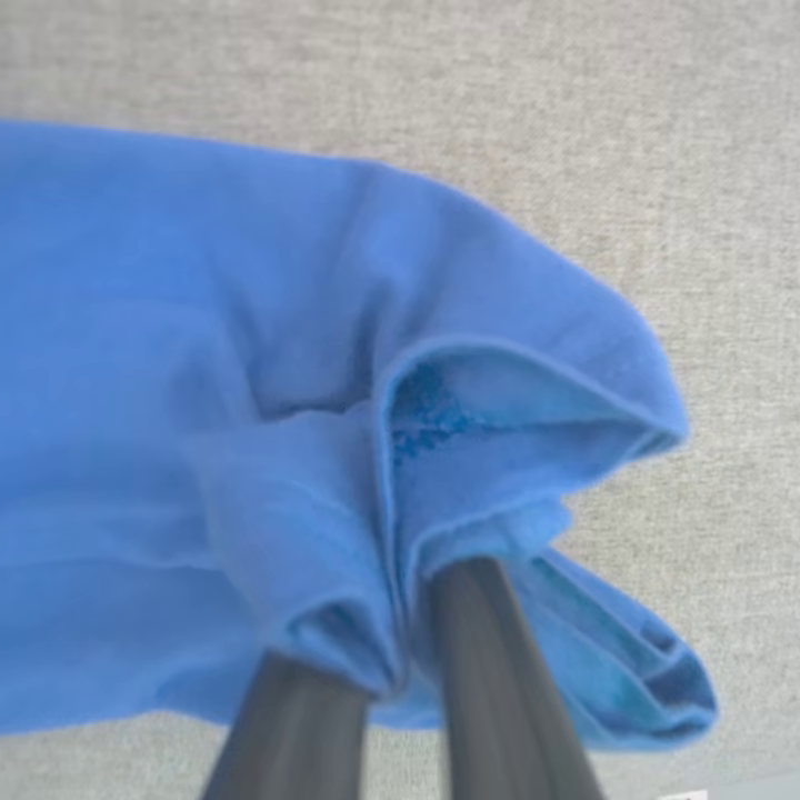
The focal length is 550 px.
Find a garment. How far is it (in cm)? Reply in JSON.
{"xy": [6, 389], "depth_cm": 10.8}
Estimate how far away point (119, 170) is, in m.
0.104
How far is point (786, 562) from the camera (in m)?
0.155
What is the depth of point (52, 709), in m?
0.124
